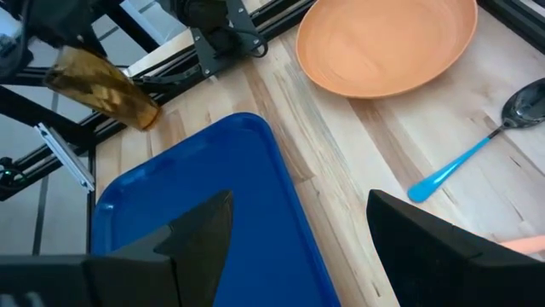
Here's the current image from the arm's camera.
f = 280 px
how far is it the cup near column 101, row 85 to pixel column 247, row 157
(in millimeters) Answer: 267 mm
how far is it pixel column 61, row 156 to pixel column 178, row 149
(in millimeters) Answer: 243 mm
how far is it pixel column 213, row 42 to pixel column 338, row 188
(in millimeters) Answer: 348 mm
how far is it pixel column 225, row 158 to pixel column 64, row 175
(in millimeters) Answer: 418 mm
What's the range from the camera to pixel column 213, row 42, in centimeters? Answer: 50.2 cm
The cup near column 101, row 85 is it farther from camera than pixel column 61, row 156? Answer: nope
